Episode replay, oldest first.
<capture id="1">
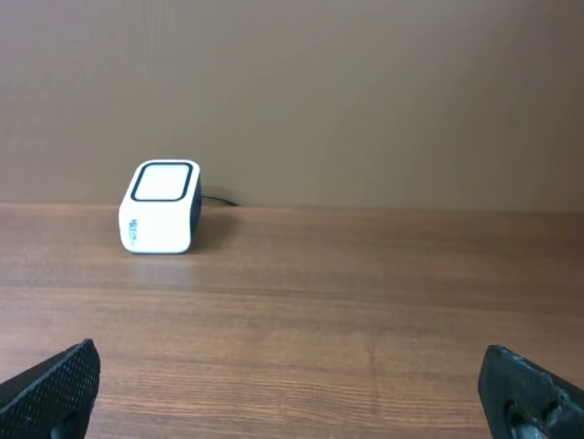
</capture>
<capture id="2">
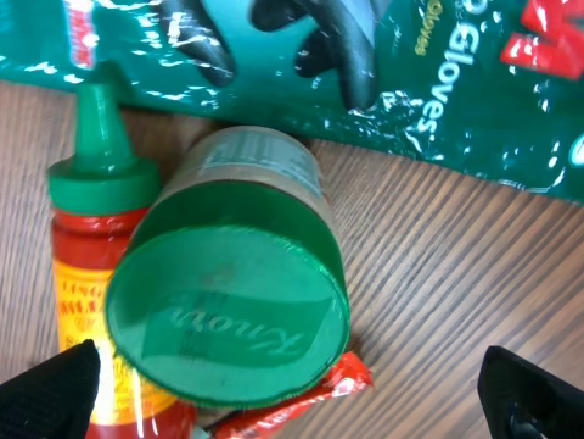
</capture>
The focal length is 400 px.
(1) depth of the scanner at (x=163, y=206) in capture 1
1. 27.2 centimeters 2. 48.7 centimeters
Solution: 2. 48.7 centimeters
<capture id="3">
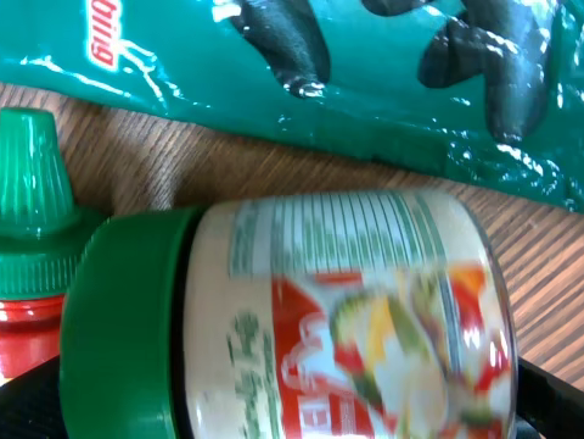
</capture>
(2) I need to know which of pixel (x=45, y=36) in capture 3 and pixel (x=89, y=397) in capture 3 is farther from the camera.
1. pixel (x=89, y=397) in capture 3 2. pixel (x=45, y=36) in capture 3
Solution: 2. pixel (x=45, y=36) in capture 3
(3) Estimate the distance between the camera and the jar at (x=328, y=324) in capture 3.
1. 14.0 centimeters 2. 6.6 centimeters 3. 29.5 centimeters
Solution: 2. 6.6 centimeters
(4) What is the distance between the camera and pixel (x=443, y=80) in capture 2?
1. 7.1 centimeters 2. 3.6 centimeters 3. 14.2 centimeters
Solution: 3. 14.2 centimeters
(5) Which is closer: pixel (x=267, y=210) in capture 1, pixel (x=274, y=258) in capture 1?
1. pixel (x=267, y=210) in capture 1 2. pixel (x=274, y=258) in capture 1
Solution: 2. pixel (x=274, y=258) in capture 1
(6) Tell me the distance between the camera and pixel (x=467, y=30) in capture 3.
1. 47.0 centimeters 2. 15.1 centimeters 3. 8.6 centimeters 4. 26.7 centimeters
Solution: 3. 8.6 centimeters
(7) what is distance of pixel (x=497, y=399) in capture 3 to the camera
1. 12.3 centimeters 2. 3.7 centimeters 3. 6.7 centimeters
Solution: 3. 6.7 centimeters
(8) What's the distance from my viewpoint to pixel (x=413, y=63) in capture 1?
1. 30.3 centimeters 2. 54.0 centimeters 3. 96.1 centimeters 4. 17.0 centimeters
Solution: 2. 54.0 centimeters
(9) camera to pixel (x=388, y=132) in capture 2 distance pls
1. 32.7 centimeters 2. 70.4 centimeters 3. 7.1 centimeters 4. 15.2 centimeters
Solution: 4. 15.2 centimeters
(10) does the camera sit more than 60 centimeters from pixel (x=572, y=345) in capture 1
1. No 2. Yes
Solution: 1. No
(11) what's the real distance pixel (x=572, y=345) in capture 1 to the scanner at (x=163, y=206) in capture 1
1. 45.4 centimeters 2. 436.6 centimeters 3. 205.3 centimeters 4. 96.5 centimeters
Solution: 1. 45.4 centimeters
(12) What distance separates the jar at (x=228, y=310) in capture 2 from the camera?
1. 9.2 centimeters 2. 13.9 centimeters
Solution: 1. 9.2 centimeters
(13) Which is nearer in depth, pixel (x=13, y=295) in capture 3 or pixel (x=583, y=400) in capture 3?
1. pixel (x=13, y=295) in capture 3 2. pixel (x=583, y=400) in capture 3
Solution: 2. pixel (x=583, y=400) in capture 3
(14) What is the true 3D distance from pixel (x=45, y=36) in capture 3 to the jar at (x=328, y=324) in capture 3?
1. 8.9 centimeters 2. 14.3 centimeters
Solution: 1. 8.9 centimeters
